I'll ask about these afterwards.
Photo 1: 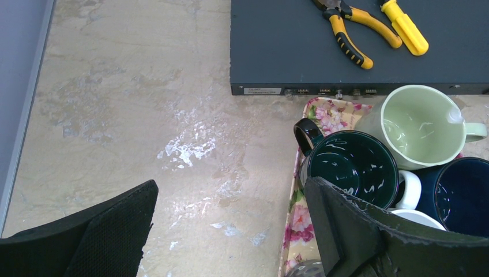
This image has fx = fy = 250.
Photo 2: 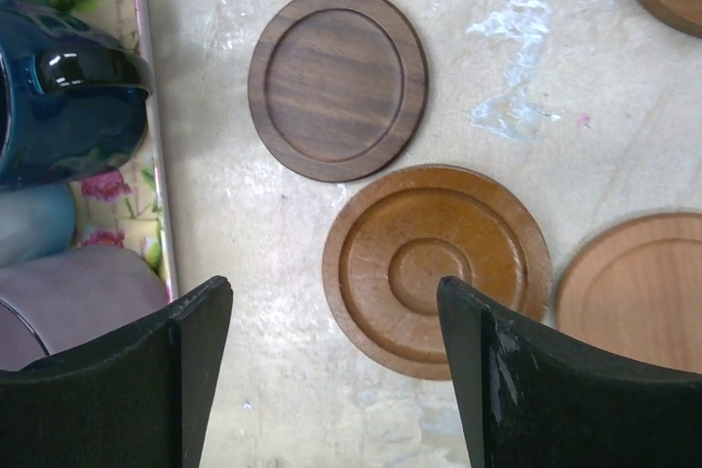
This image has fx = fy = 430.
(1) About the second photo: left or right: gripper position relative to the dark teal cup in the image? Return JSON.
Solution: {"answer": "right"}
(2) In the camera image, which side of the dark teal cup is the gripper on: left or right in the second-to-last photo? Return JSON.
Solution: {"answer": "left"}
